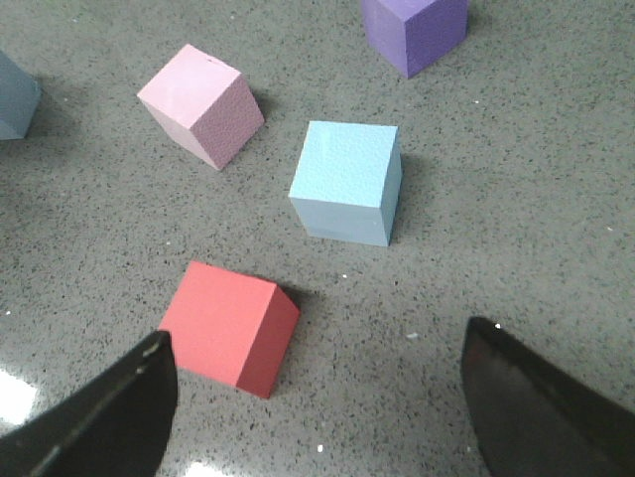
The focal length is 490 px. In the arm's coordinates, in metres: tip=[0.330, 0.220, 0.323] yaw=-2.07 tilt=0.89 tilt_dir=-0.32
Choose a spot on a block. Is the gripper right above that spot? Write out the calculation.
Block: pixel (199, 98)
Going straight down, the gripper lands at: (406, 446)
Error right in the picture ≈ -0.119 m
Error up in the picture ≈ 0.233 m
Picture right, in the arm's axes = (cos(yaw), sin(yaw)) = (cos(-2.07), sin(-2.07)) = (-0.479, -0.878)
Picture up, in the arm's axes = (-sin(yaw), cos(yaw)) = (0.878, -0.479)
Move = error right × picture right + error up × picture up = -0.119 × (-0.479, -0.878) + 0.233 × (0.878, -0.479) = (0.262, -0.007) m
Goal = tip + move = (0.330, 0.220) + (0.262, -0.007) = (0.592, 0.213) m
Length of the move = √(0.262² + (-0.007)²) = 0.262 m
Lined up (within 0.02 m)? 0.262 ≥ 0.02, so no
